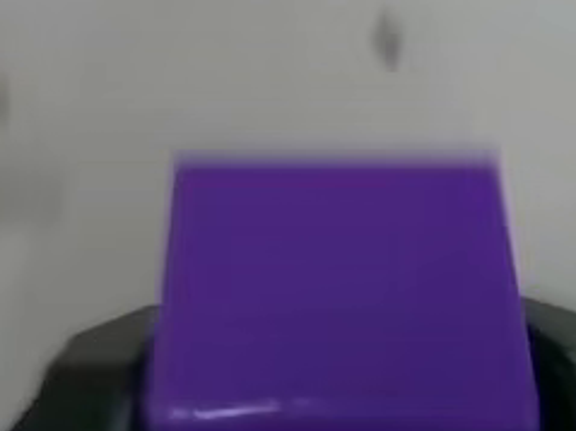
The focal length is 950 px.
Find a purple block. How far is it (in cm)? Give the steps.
Location: (345, 323)
Endpoints: (147, 369), (530, 365)
Size in the image = √((530 - 147)² + (369 - 365)²) = 383 px
True size ≈ 3.0 cm
Distance = focal length × true size / size in the image = 950 × 3.0 / 383 = 7.4 cm
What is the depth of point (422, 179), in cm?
8.2
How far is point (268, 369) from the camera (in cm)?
7.4
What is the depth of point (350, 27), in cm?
12.9
